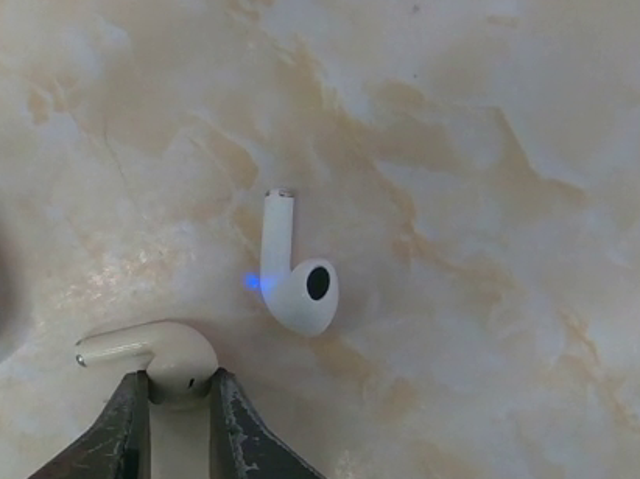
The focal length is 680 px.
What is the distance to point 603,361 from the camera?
6.24 inches

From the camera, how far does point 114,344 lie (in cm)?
14.5

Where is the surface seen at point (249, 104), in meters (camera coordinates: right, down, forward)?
(-0.016, -0.029, 0.150)

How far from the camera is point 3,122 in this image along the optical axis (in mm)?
144

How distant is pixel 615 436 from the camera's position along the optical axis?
6.25 inches

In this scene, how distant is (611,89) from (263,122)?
74mm

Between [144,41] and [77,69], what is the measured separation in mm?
16

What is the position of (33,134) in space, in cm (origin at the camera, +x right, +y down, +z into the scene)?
(-6.4, -2.4, 14.4)

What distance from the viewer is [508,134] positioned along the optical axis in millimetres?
156

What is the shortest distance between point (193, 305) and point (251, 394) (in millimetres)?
24

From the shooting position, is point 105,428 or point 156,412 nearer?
point 105,428

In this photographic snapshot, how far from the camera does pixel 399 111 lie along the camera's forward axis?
0.154 m

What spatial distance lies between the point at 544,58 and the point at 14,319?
13.0cm

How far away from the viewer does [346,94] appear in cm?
15.2

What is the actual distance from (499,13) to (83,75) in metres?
0.091

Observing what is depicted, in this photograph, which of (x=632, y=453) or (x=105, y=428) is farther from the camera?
(x=632, y=453)

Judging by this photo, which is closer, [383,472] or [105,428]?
[105,428]

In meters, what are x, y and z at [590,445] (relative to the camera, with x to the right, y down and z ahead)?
(0.059, 0.046, 0.158)

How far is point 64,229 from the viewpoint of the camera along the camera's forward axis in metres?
0.145

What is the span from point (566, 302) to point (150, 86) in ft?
0.337

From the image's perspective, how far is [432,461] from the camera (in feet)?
0.506
